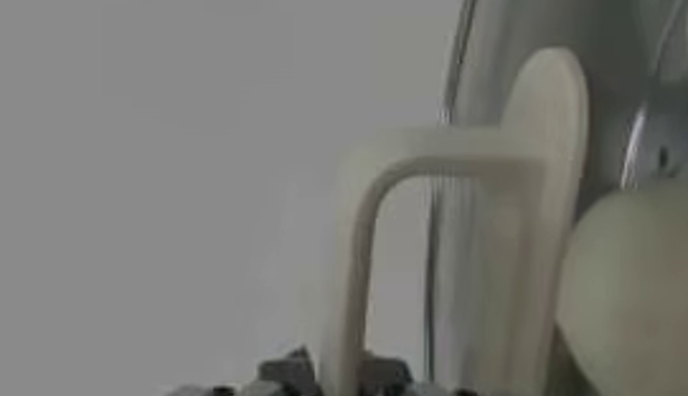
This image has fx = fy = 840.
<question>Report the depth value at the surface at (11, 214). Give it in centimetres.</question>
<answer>46.6</answer>
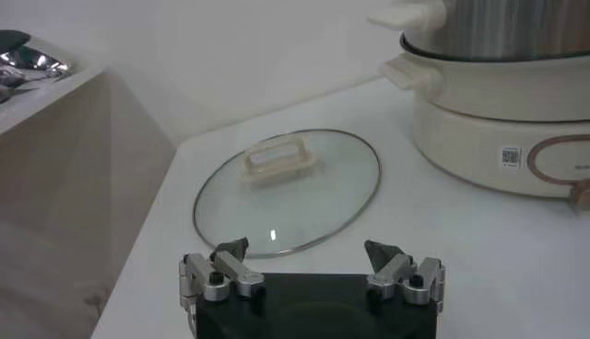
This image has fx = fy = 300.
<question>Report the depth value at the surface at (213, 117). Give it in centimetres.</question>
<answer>68.8</answer>
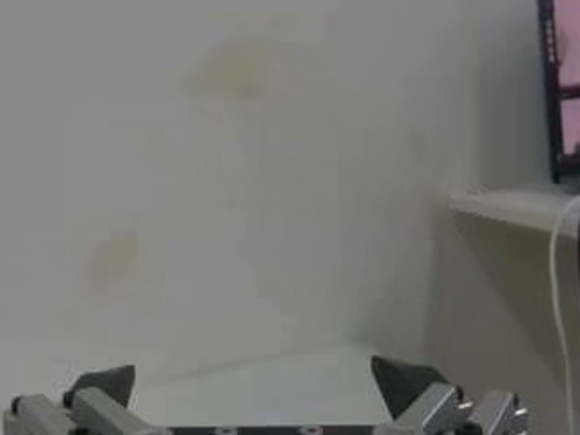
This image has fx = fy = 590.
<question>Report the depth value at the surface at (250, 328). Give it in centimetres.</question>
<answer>66.9</answer>
